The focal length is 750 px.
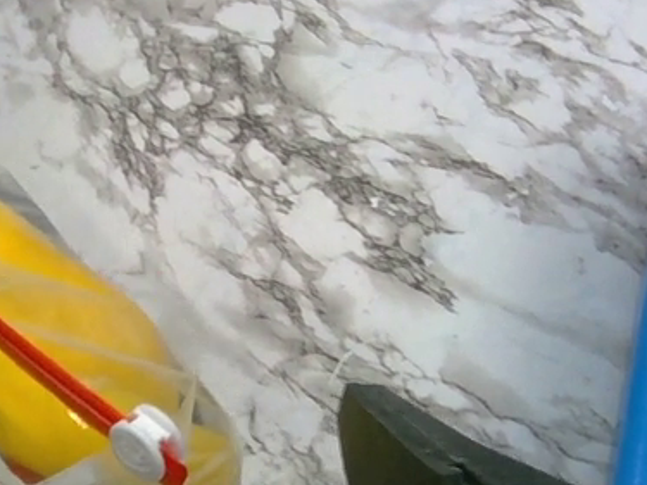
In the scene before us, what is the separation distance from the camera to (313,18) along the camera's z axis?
2.011ft

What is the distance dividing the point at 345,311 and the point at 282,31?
25.3 cm

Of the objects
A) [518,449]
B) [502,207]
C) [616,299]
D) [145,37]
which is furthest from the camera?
[145,37]

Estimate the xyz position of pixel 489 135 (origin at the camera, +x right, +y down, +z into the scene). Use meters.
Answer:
(0.108, -0.071, 0.547)

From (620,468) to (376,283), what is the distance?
0.679 feet

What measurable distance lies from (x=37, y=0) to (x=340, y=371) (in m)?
0.424

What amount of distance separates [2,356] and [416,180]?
0.358 metres

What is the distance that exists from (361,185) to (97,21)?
27.1 cm

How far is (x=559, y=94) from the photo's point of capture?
570 millimetres

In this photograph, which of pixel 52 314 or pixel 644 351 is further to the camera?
pixel 644 351

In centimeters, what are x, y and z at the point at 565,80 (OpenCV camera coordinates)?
(16.4, -11.2, 57.7)

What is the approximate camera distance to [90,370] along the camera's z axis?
0.780ft

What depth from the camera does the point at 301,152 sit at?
21.08 inches

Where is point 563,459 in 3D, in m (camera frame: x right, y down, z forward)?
(0.125, 0.116, 0.419)

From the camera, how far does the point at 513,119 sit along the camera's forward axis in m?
0.555

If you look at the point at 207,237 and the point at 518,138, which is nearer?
the point at 207,237

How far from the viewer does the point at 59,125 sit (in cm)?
54.6

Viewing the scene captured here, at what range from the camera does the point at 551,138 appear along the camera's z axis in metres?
0.546

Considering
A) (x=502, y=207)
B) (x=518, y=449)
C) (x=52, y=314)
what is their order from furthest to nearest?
1. (x=502, y=207)
2. (x=518, y=449)
3. (x=52, y=314)

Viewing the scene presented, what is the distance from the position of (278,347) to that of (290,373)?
1.8cm

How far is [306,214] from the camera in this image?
0.505 metres

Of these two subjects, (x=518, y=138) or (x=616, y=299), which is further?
(x=518, y=138)

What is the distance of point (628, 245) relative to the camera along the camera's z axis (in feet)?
1.637
